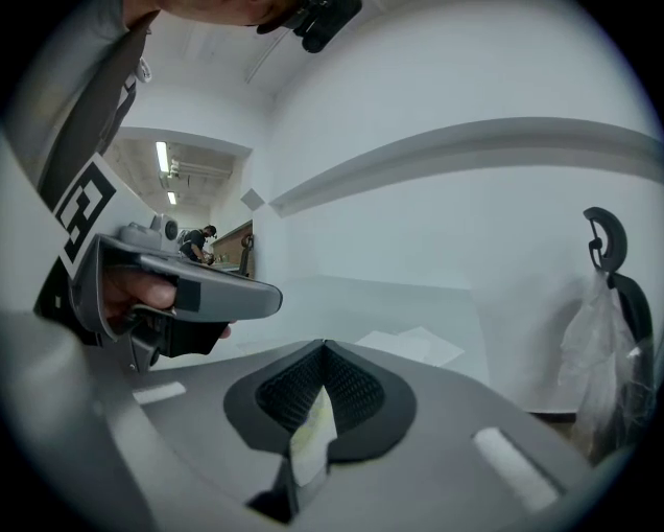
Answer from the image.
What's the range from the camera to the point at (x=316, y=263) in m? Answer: From where the picture was taken, the point at (x=316, y=263) is about 1.28 metres away.
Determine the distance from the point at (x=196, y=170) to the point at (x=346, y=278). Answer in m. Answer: The point at (x=346, y=278) lies at a distance from the point at (x=196, y=170) of about 3.50 metres.
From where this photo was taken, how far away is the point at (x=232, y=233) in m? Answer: In this image, the depth of the point at (x=232, y=233) is roughly 2.78 metres.
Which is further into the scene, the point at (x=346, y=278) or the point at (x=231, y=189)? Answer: Of the point at (x=346, y=278) and the point at (x=231, y=189), the more remote from the camera is the point at (x=231, y=189).
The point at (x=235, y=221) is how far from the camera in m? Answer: Along the camera's viewing axis, the point at (x=235, y=221) is 2.39 metres out.
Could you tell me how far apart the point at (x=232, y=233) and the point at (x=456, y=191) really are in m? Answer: The real-world distance between the point at (x=232, y=233) and the point at (x=456, y=191) is approximately 3.37 metres.
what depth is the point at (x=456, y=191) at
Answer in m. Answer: The z-distance from the camera to the point at (x=456, y=191) is 0.59 metres.
